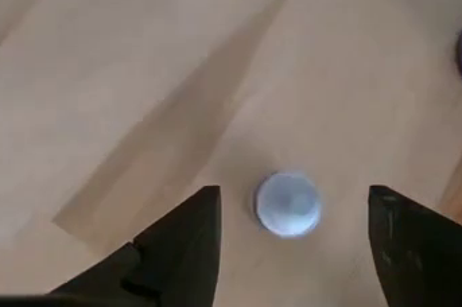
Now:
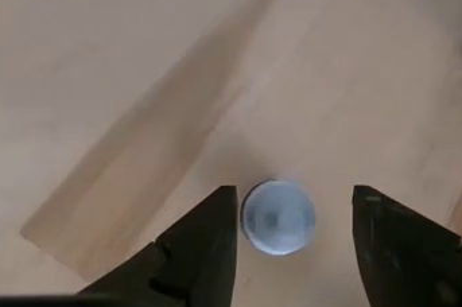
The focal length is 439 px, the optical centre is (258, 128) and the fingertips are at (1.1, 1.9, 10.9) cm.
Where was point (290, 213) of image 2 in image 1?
[299, 200]
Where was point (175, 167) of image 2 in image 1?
[192, 161]
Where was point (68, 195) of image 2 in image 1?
[95, 188]
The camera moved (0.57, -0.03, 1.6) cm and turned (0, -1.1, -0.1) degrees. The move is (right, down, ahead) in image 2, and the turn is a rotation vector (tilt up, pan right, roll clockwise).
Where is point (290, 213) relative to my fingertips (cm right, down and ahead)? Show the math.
Match in image 1: (299, 200)
Lens distortion: small
Without the rotation = (299, 200) rotated by (0, 1.1, 0.1) degrees = (307, 200)
Shift in x = 307 − 290 = 17 px
Pixels from centre = 307 − 258 = 49 px
Depth = (focal length × move right − pixels from centre × move ahead) / shift = (439 × 0.57 − 49 × 1.6) / 17 = (250.23 − 78.4) / 17 = 171.83 / 17 = 10.1 cm
Right of the camera = (x − centre x) × depth / focal length = (290 − 258) × 10.1 / 439 = 0.7 cm
Down from the camera = (y − centre y) × depth / focal length = (213 − 128) × 10.1 / 439 = 2.0 cm
Offset = (right, down, depth) − fingertips = (0.7, 2.0, 10.1) − (1.1, 1.9, 10.9) = (-0.4, 0.1, -0.8) cm
If I closed now, would that point be between the fingertips? yes
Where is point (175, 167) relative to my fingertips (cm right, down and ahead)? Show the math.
Match in image 1: (192, 161)
Lens distortion: small
Without the rotation = (192, 161) rotated by (0, 1.1, 0.1) degrees = (201, 161)
Shift in x = 201 − 175 = 26 px
Pixels from centre = 201 − 258 = -57 px
Depth = (focal length × move right − pixels from centre × move ahead) / shift = (439 × 0.57 − (-57) × 1.6) / 26 = (250.23 − (-91.2)) / 26 = 341.43 / 26 = 13.1 cm
Right of the camera = (x − centre x) × depth / focal length = (175 − 258) × 13.1 / 439 = -2.5 cm
Down from the camera = (y − centre y) × depth / focal length = (167 − 128) × 13.1 / 439 = 1.2 cm
Offset = (right, down, depth) − fingertips = (-2.5, 1.2, 13.1) − (1.1, 1.9, 10.9) = (-3.6, -0.7, 2.2) cm
If I closed now, would that point be between the fingertips? no
